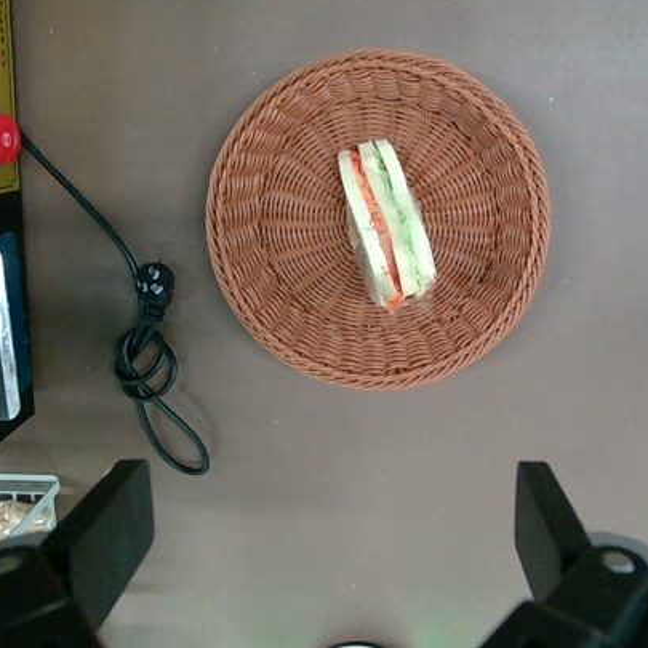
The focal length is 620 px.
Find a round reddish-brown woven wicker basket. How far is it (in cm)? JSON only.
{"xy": [271, 224], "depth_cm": 57.1}
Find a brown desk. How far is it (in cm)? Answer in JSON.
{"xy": [637, 24], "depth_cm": 53.7}
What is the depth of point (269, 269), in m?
0.578
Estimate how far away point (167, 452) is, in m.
0.643
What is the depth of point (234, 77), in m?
0.553
